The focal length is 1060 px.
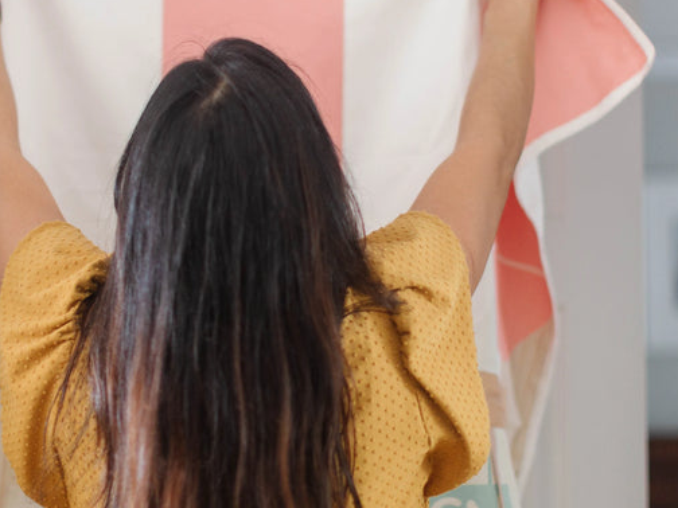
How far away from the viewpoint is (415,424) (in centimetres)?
96

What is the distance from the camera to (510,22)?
132 centimetres

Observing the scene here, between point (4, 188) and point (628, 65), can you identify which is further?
point (628, 65)

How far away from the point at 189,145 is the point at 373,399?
0.28 m

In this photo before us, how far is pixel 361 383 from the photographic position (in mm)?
941

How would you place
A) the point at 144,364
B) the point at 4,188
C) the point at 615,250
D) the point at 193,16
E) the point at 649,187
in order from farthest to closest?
the point at 649,187 → the point at 615,250 → the point at 193,16 → the point at 4,188 → the point at 144,364

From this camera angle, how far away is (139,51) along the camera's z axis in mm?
1336

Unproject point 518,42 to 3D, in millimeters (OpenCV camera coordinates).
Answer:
(221, -262, 1303)

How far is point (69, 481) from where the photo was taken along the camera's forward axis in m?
0.98

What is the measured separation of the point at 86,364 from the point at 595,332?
149 cm

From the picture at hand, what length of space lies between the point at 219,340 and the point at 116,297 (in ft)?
0.34

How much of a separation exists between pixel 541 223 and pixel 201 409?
691 mm

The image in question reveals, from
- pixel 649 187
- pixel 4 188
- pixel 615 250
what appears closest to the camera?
pixel 4 188

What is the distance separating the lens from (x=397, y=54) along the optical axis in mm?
1369

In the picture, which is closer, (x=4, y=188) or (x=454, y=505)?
(x=4, y=188)

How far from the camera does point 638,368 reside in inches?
87.5

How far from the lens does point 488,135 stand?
1.21 m

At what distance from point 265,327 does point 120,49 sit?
0.62 meters

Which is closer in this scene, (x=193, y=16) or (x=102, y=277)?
(x=102, y=277)

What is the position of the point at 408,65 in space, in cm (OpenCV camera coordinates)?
(9, -25, 137)

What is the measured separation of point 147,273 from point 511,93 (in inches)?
23.0

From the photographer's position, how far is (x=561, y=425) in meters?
2.19

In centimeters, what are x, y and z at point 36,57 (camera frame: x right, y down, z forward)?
(-39, -25, 133)
